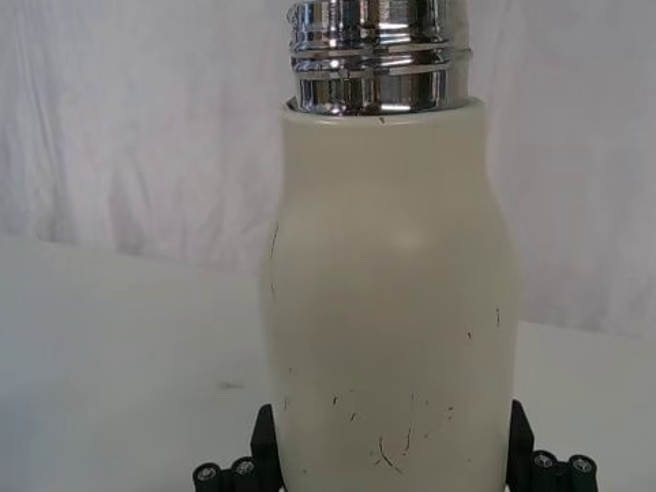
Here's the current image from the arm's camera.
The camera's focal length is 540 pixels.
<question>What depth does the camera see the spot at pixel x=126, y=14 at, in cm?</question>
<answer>57.8 cm or so.</answer>
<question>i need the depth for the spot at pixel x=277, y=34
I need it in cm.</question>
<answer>Around 51.1 cm.</answer>
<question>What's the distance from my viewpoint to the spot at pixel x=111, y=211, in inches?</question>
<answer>26.8 in.</answer>
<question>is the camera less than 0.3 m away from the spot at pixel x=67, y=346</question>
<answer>No.</answer>
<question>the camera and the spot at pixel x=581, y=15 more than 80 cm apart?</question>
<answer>No.</answer>
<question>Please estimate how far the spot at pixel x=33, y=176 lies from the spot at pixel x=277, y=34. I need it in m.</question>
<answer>I'd say 0.402 m.</answer>
